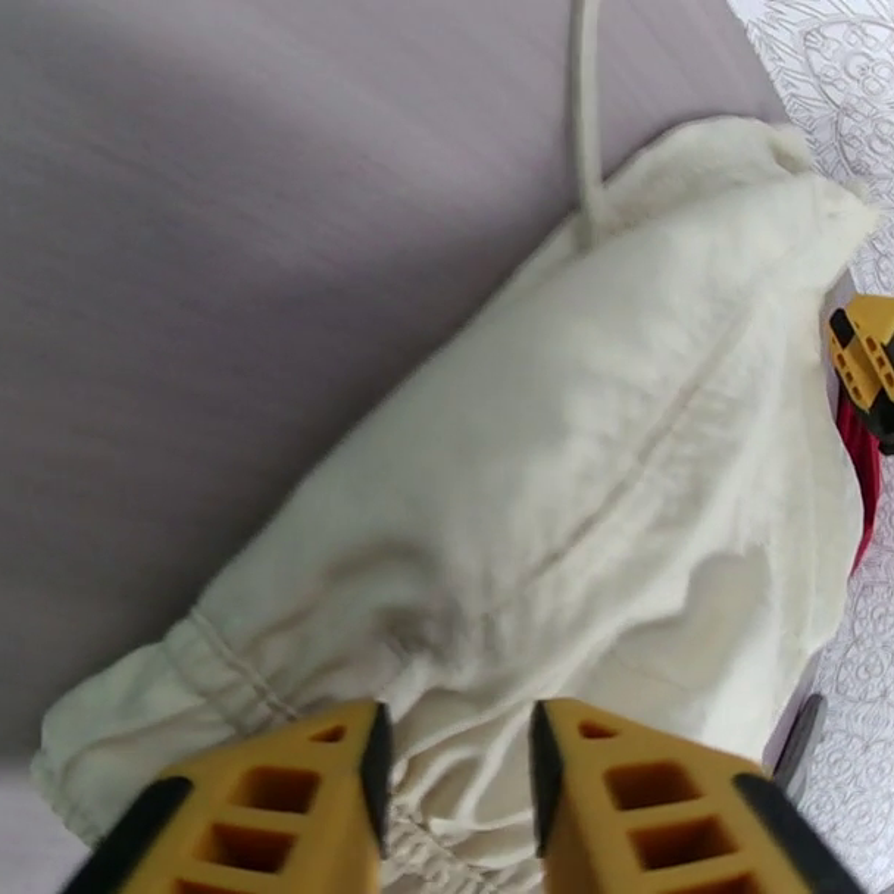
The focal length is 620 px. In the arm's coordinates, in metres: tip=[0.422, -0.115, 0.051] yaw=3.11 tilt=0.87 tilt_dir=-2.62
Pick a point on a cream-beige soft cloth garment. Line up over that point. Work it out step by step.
Cream-beige soft cloth garment: pixel (602, 505)
Spot straight below the gripper: (368, 697)
Gap right in the picture ≈ 0.058 m
Gap up in the picture ≈ 0.030 m
Picture right, in the arm's axes = (cos(yaw), sin(yaw)) = (cos(3.11), sin(3.11)) = (-1.000, 0.032)
Picture up, in the arm's axes = (-sin(yaw), cos(yaw)) = (-0.032, -1.000)
Move = gap right * picture right + gap up * picture up = 0.058 * (-1.000, 0.032) + 0.030 * (-0.032, -1.000) = (-0.059, -0.028) m
Goal = tip + move = (0.422, -0.115) + (-0.059, -0.028) = (0.363, -0.143) m
Distance to move = sqrt((-0.059)^2 + (-0.028)^2) = 0.065 m
Already lined up (within 0.02 m)? 0.065 >= 0.02, so no
